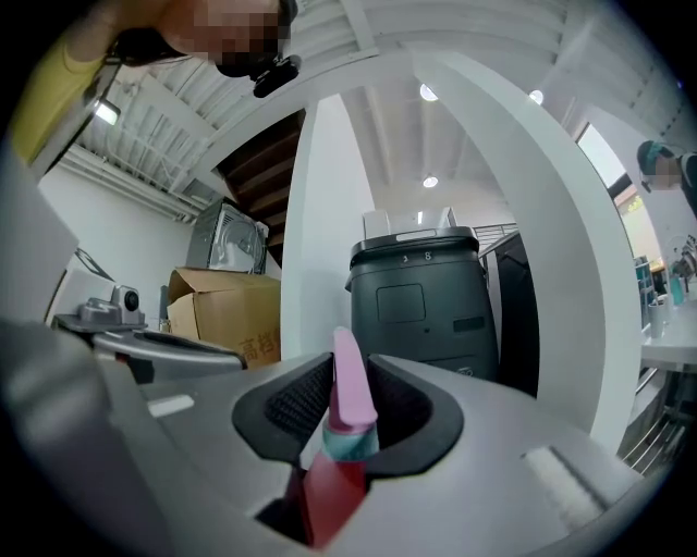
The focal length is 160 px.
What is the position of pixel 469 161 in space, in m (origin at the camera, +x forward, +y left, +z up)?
(4.020, -3.885, 3.717)

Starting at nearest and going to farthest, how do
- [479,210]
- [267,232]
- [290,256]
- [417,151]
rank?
[290,256]
[267,232]
[417,151]
[479,210]

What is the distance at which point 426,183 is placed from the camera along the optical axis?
4889 millimetres

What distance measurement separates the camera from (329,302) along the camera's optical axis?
77.1 cm

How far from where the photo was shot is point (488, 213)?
467.4cm

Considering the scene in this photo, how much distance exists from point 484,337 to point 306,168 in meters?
1.010

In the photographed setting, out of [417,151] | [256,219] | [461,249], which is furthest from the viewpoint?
[417,151]

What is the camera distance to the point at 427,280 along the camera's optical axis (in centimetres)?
51.9

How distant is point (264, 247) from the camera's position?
1.476 m

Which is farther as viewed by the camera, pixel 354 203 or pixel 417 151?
pixel 417 151

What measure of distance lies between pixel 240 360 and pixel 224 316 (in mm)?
539

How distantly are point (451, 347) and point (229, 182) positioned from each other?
2.589 m

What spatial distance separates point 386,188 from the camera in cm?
575.4

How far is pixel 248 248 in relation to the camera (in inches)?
50.85

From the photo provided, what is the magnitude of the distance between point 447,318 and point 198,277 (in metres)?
0.889

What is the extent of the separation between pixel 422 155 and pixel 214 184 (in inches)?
221.21

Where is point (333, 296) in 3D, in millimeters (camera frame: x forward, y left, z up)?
(824, 84, -106)

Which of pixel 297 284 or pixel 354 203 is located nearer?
pixel 297 284

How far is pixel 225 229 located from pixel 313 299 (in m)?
1.057

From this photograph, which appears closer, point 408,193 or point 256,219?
point 256,219

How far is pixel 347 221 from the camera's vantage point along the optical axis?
1.237m

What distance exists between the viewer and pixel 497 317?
63.0 centimetres

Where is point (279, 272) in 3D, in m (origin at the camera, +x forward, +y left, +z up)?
(2.584, 1.171, 0.049)
